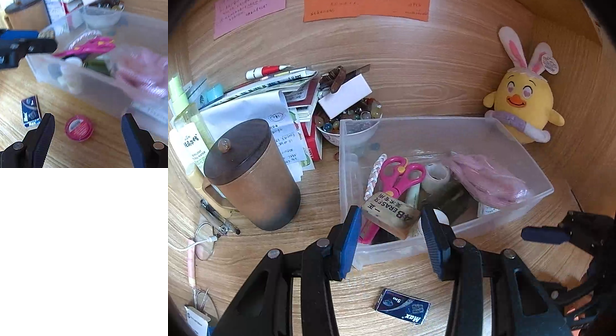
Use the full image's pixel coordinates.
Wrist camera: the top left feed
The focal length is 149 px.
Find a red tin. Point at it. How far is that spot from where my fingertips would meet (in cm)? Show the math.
Where the fingertips would meet: at (88, 121), depth ≈ 12.9 cm
Red tin: at (79, 127), depth ≈ 18.0 cm
Forward = object depth - fingertip depth = 18.0 - 12.9 = 5.1 cm
Right of the fingertips ≈ -1.1 cm
Down from the fingertips ≈ 2.3 cm
Total distance = sqrt(forward^2 + right^2 + down^2) = sqrt(5.1^2 + (-1.1)^2 + 2.3^2) = 5.7 cm
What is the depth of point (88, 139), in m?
0.177
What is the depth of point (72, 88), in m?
0.204
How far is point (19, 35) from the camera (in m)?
0.177
